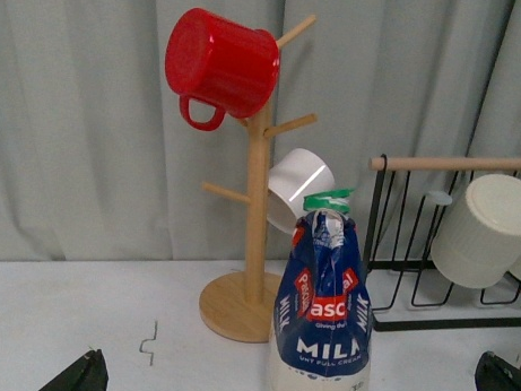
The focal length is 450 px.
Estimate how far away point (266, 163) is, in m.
0.433
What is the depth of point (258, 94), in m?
0.366
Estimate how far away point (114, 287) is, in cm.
56.8
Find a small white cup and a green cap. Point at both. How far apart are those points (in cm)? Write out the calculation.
Small white cup: at (301, 174), depth: about 46.6 cm
Green cap: at (336, 199), depth: about 28.9 cm
Offset in the image plane: about 5.0 cm
Depth offset = 46.6 - 28.9 = 17.7 cm
Total distance = sqrt(offset in the image plane^2 + depth offset^2) = sqrt(5.0^2 + 17.7^2) = 18.4 cm
